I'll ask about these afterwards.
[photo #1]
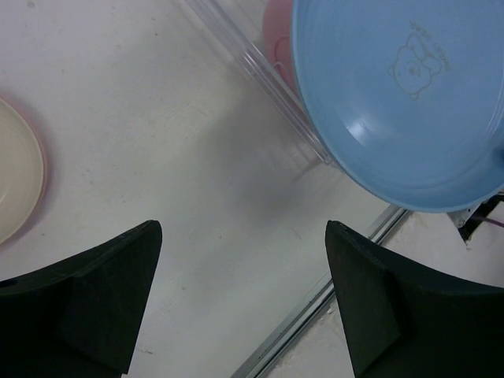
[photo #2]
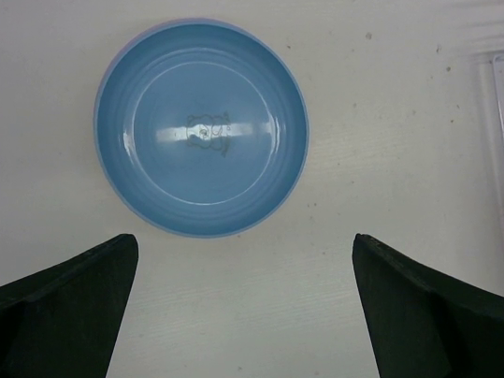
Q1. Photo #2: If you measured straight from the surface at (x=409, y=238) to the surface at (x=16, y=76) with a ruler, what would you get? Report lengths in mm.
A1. The distance is about 469 millimeters.

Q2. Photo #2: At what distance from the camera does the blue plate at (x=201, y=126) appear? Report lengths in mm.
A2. The depth is 380 millimeters.

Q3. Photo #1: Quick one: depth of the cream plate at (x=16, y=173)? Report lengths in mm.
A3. The camera is 360 millimeters from the cream plate at (x=16, y=173).

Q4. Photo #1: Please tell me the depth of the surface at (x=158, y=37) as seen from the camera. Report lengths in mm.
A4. Maybe 400 millimeters.

